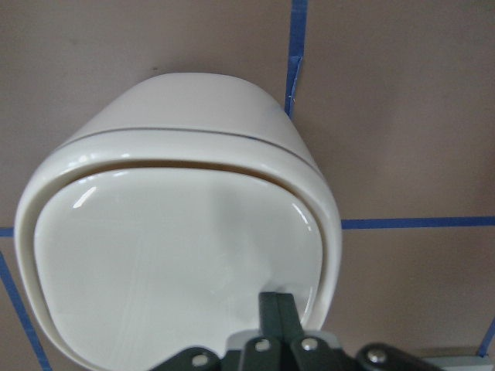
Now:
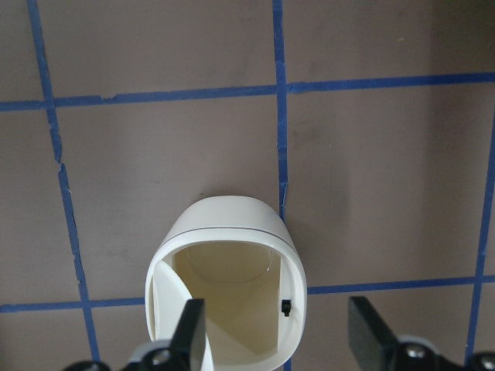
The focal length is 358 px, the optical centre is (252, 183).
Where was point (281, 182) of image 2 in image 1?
[293, 56]
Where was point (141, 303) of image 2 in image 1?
hidden
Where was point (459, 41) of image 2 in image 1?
out of view
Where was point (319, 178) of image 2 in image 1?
[359, 51]
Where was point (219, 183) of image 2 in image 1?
[186, 51]
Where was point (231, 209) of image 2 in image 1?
[202, 94]
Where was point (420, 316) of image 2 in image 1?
[463, 261]
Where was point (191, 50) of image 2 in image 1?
out of view
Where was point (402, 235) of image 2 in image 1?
[470, 153]
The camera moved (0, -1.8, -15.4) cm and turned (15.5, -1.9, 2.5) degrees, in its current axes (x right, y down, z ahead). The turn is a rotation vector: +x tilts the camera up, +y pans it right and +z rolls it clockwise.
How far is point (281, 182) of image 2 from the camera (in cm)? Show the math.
Match in image 1: (293, 56)
Lens distortion: small
With the camera's turn undone = (293, 56) rotated by (-15.5, 1.9, -2.5) degrees = (299, 156)
Parallax in y = 156 - 182 = -26 px
Pixels from centre = 156 - 183 = -27 px
Depth = (focal length * move down - pixels from centre * move ahead) / parallax = (358 * (-1.8) - (-27) * (-15.4)) / (-26) = (-644.4 - 415.8) / (-26) = -1060.2 / (-26) = 40.8 cm
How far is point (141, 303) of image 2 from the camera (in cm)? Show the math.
Match in image 1: hidden, so can't triangulate
Estimated depth: about 43.3 cm
